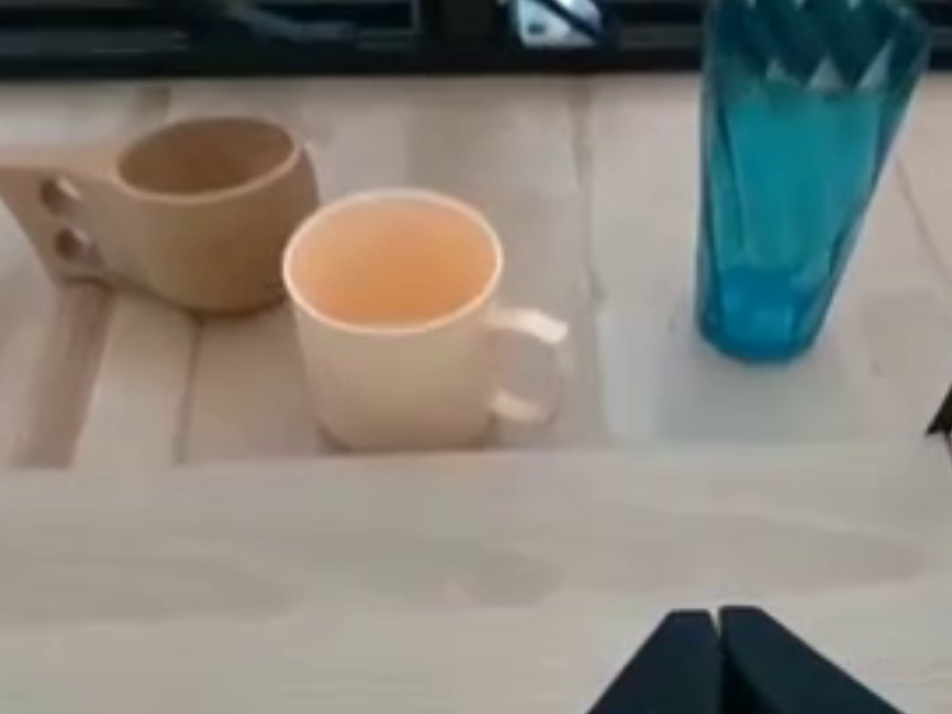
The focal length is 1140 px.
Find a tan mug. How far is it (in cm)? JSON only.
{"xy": [162, 211], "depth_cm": 49.6}
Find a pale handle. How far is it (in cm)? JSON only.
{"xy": [537, 327], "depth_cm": 44.3}
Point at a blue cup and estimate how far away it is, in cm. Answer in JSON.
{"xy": [817, 47], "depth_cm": 47.9}
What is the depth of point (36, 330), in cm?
53.7
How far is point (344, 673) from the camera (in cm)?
38.0
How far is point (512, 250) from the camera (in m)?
0.589
